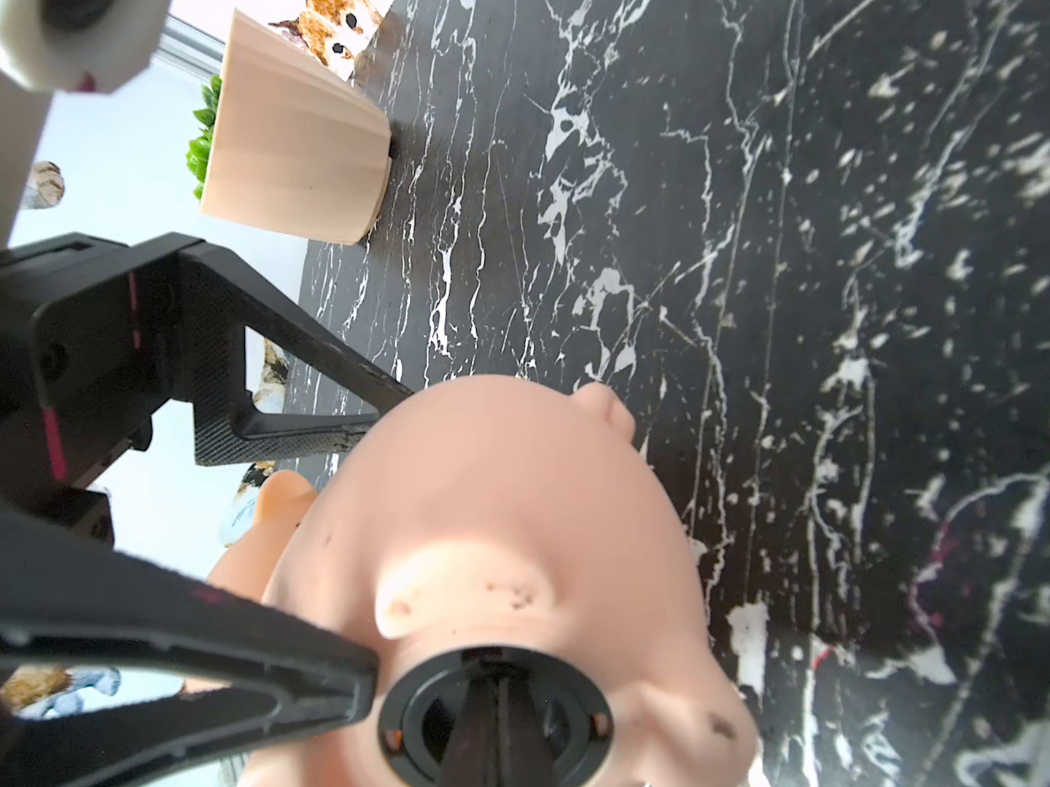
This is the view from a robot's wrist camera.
Does a 2 inches opening suffice to grasp the peach plant pot at (297,163) across its width? Return a boolean. false
What is the distance between the camera and the peach plant pot at (297,163) (inches)? 13.6 inches
